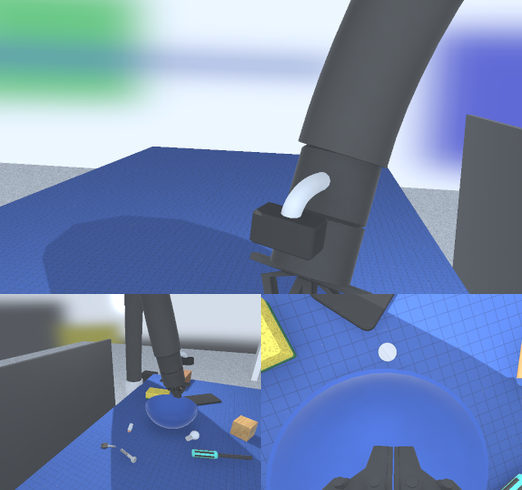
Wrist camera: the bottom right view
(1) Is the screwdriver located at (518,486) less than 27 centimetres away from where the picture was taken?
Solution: Yes.
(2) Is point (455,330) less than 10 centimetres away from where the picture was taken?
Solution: No.
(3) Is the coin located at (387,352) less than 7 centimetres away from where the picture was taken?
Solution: No.
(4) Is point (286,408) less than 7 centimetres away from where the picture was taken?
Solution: No.
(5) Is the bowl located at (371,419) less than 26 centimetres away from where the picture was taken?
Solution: Yes.
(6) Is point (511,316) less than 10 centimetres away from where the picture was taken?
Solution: No.
